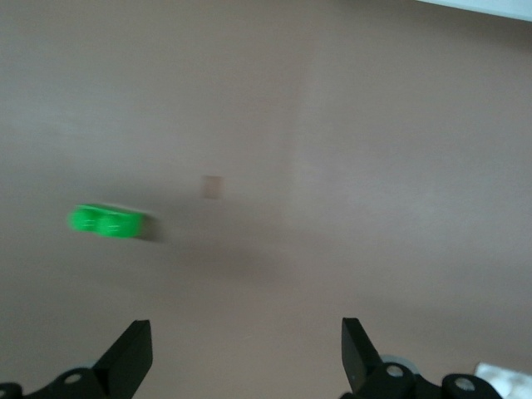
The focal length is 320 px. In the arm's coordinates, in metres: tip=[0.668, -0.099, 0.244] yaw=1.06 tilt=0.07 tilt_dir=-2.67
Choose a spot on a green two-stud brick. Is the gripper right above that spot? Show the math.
Green two-stud brick: pixel (105, 220)
Where the gripper would land: (272, 242)
Offset right in the image ≈ -0.191 m
Offset up in the image ≈ 0.035 m
Image right, in the arm's axes = (cos(yaw), sin(yaw)) = (cos(1.06), sin(1.06)) = (0.489, 0.872)
Image up, in the arm's axes = (-sin(yaw), cos(yaw)) = (-0.872, 0.489)
Move = offset right × image right + offset up × image up = -0.191 × (0.489, 0.872) + 0.035 × (-0.872, 0.489) = (-0.124, -0.149) m
Goal = tip + move = (0.668, -0.099) + (-0.124, -0.149) = (0.544, -0.248) m
Length of the move = √((-0.124)² + (-0.149)²) = 0.194 m
Lined up (within 0.02 m)? 0.194 ≥ 0.02, so no
